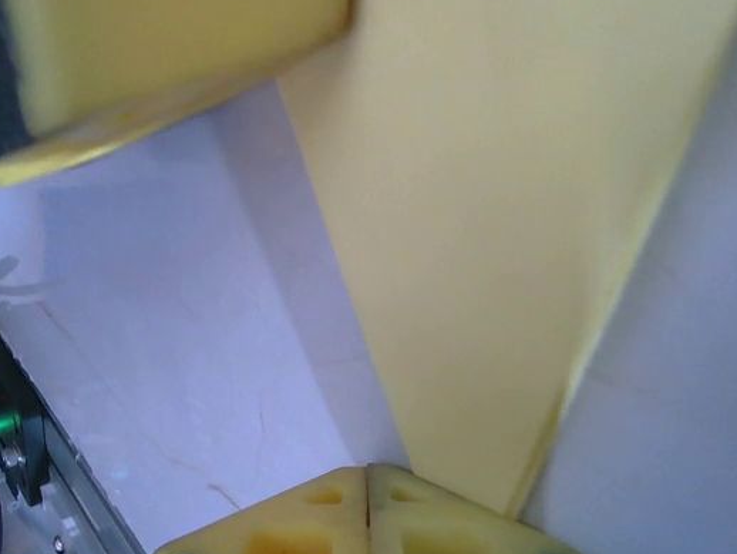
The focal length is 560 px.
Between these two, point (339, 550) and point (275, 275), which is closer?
point (339, 550)

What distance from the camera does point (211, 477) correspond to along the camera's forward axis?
14.1 centimetres

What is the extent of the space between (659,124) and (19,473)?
1.124 feet

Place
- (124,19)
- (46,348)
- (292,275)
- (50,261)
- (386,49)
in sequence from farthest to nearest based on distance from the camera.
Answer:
(46,348) > (50,261) > (292,275) > (386,49) > (124,19)

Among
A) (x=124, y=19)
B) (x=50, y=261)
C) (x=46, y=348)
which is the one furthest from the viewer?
(x=46, y=348)

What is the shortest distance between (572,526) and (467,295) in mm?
32

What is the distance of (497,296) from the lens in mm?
70

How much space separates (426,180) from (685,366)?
0.123 ft

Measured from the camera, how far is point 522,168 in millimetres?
65

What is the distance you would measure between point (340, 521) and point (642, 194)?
2.06 inches

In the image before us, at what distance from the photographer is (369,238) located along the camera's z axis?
0.08 m

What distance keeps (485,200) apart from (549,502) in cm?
3.9

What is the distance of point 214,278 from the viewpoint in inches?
4.73

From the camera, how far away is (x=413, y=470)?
87 millimetres

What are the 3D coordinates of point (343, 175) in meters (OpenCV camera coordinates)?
(-0.004, -0.015, 0.086)

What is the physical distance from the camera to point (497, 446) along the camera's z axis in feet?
0.24

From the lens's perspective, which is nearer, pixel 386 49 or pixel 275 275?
pixel 386 49

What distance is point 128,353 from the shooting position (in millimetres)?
165

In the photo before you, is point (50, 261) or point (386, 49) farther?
point (50, 261)

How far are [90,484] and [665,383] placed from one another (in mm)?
246

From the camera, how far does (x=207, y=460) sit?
5.51 inches

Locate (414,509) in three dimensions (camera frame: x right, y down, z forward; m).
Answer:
(0.006, 0.031, 0.074)

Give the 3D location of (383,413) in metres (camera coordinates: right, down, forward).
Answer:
(0.002, 0.022, 0.089)
